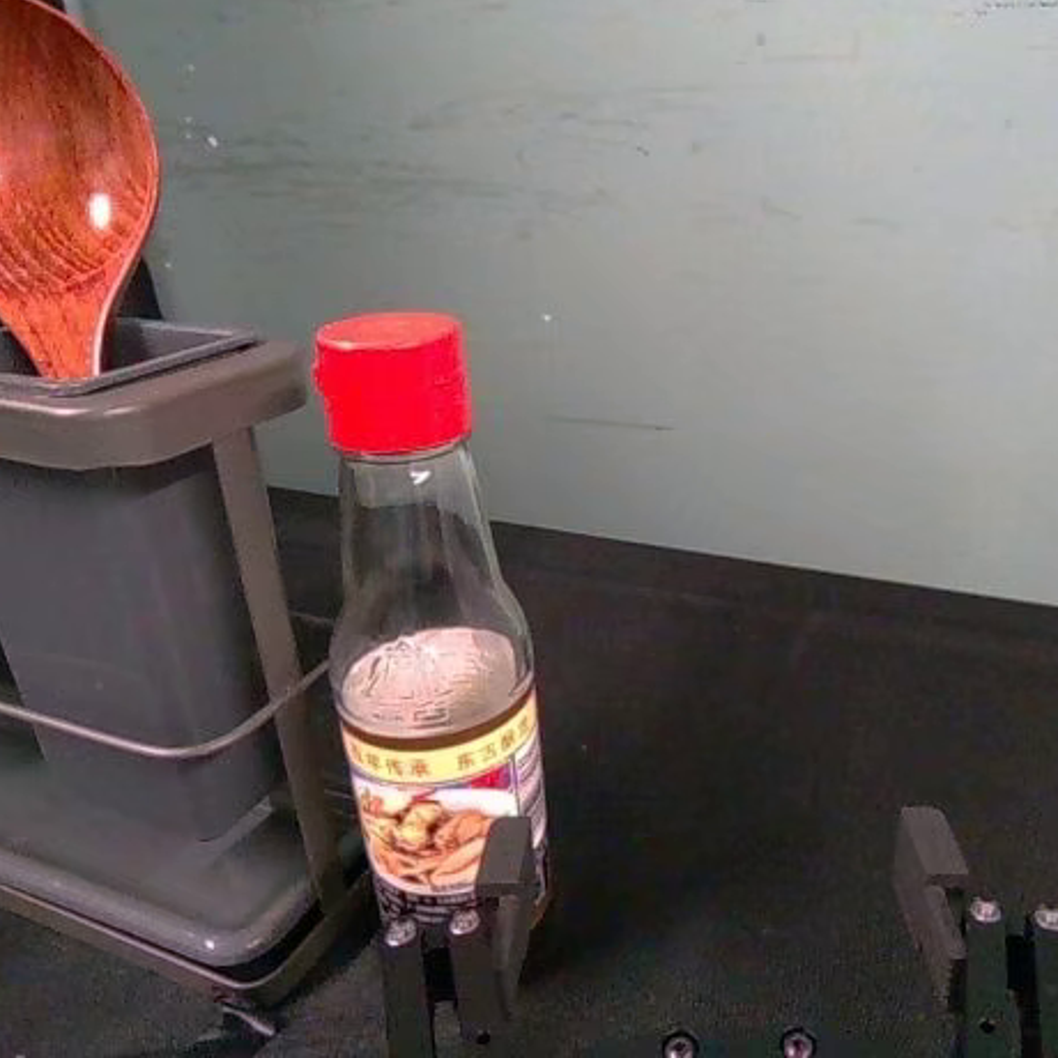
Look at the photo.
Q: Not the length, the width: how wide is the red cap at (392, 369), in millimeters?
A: roughly 30 millimeters
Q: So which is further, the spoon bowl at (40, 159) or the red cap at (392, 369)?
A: the spoon bowl
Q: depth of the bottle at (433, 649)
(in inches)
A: Roughly 7.9 inches.
